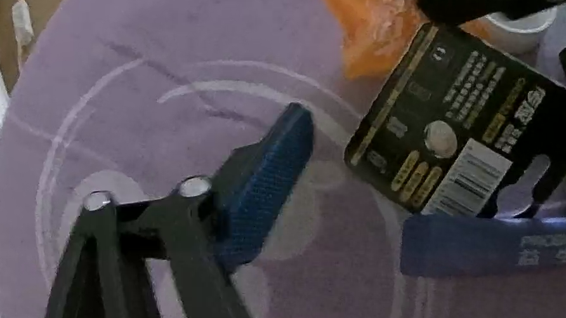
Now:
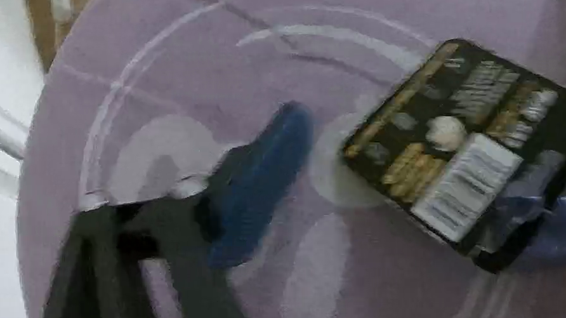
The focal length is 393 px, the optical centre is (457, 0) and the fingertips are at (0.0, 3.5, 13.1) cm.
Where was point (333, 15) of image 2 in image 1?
[247, 70]
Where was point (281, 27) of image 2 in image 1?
[199, 83]
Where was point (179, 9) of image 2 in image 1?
[107, 64]
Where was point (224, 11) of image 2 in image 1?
[147, 67]
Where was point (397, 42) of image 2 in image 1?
[307, 96]
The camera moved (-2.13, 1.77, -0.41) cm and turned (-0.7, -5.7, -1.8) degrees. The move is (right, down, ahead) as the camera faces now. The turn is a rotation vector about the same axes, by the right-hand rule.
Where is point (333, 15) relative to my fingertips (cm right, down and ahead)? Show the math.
Match in image 1: (247, 70)
Lens distortion: too large to triangulate
Depth by eye ≈ 14.7 cm
Right of the camera ≈ -4.8 cm
Down from the camera ≈ 0.6 cm
Offset = (right, down, depth) - fingertips = (-4.8, 0.6, 14.7) - (0.0, 3.5, 13.1) = (-4.8, -2.9, 1.6) cm
If I closed now, would that point be between the fingertips? no
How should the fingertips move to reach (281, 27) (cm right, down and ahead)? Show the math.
Match in image 1: (199, 83)
Lens distortion: too large to triangulate
Depth by eye ≈ 14.1 cm
Right of the camera ≈ -6.8 cm
Down from the camera ≈ 1.1 cm
Offset = (right, down, depth) - fingertips = (-6.8, 1.1, 14.1) - (0.0, 3.5, 13.1) = (-6.8, -2.4, 1.0) cm
If I closed now, would that point be between the fingertips? no
